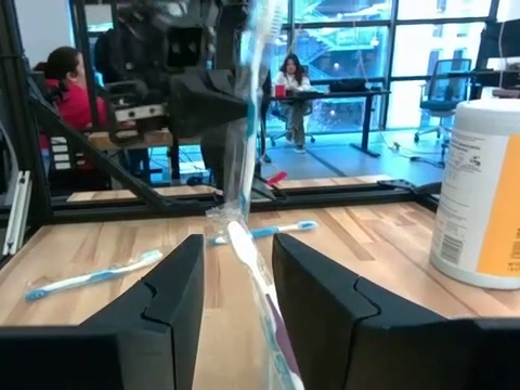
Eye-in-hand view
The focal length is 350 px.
Q: how far to the toothbrush at (51, 288) from gripper tips in each direction
A rough figure will do.
A: 22cm to the left; 22cm down; 28cm forward
